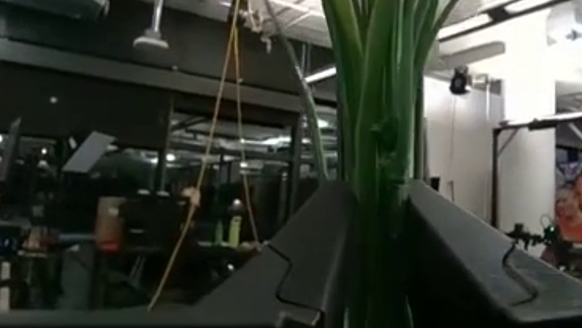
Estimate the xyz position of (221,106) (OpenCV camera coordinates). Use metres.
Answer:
(-0.635, -0.538, 4.822)

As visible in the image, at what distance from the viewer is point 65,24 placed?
4344 mm

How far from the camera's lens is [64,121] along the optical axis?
171.30 inches

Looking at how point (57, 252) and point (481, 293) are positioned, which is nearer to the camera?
point (481, 293)

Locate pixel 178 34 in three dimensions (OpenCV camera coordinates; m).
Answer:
(-1.013, -1.188, 4.684)

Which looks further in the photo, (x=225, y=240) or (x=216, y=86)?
(x=216, y=86)

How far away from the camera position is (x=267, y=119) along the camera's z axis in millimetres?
4997

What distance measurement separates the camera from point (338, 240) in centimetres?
7.8

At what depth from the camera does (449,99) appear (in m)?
4.793

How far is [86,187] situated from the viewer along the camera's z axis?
13.956ft

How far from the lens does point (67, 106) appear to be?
4.359m

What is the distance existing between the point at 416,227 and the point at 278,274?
1.34 inches

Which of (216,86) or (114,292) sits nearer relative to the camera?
(114,292)

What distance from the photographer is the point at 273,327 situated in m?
0.037

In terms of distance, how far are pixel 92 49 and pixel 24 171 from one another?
3.698 ft

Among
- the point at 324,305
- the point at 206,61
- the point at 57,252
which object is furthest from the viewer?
the point at 206,61

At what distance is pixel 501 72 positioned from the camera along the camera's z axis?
475.4 centimetres

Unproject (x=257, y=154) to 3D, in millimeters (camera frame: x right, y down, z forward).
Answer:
(-302, -99, 4938)

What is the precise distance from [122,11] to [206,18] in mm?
748

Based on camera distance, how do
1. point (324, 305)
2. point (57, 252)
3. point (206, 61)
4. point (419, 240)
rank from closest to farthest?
point (324, 305) → point (419, 240) → point (57, 252) → point (206, 61)

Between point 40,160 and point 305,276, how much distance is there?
15.148ft

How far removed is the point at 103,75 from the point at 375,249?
470.3 centimetres

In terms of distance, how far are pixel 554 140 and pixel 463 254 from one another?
15.010 ft
